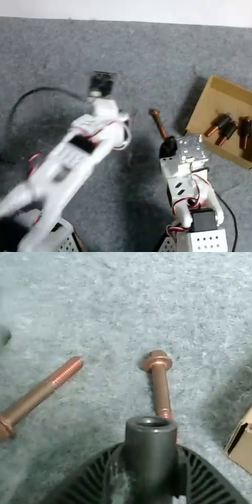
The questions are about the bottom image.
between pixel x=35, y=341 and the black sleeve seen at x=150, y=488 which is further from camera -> Probably pixel x=35, y=341.
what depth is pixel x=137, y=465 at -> Pixel x=137, y=465 sits about 11.3 cm away.
